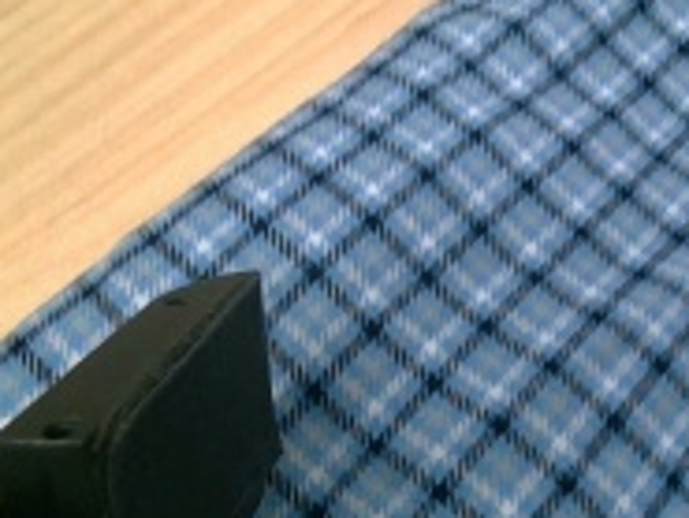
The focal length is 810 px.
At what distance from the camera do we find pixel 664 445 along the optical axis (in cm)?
10.3

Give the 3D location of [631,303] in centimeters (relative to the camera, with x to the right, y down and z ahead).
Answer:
(4.1, 0.6, 11.1)

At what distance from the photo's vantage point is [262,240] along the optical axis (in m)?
0.118

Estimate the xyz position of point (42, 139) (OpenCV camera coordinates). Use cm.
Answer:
(-5.4, -2.2, 16.2)

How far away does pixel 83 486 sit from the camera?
0.066 m

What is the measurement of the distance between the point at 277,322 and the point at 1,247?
0.062 m

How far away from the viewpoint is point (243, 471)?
0.086m

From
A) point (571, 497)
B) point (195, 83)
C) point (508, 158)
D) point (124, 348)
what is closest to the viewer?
point (124, 348)

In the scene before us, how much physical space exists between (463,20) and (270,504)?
0.086 metres

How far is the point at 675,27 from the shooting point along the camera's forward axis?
13.9 centimetres

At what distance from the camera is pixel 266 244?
11.7 cm

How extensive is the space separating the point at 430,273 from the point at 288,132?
3.4 cm

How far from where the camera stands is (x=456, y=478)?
4.04 inches

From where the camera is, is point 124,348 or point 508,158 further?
point 508,158

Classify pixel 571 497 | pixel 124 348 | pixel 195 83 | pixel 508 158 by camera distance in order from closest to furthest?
pixel 124 348 → pixel 571 497 → pixel 508 158 → pixel 195 83

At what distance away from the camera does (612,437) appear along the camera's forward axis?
104mm

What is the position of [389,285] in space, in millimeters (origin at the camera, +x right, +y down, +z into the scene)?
(7, 4, 113)

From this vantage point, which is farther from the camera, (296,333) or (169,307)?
(296,333)

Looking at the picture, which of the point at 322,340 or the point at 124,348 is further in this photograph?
the point at 322,340

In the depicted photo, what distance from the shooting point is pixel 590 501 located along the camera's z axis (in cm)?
10.1

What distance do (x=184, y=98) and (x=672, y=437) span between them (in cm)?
11.0

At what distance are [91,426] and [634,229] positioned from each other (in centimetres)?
8.4
